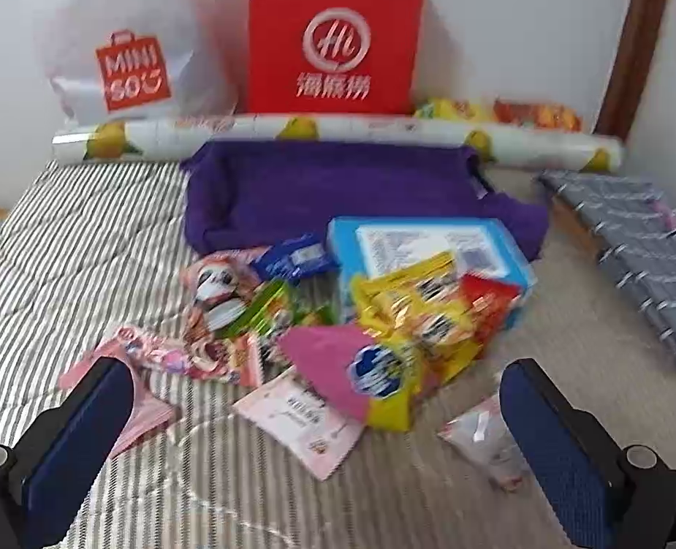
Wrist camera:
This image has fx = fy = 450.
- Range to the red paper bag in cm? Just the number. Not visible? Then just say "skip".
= 51.4
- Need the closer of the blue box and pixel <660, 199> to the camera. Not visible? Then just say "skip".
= blue box
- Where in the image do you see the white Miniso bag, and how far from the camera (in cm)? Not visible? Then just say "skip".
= <128, 27>, 43.2 centimeters
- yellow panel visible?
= No.
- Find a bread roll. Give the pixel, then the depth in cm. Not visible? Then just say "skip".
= skip
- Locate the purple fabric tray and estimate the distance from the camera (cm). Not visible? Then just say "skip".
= <340, 188>, 52.1 centimeters
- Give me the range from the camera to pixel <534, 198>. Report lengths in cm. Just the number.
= 57.6
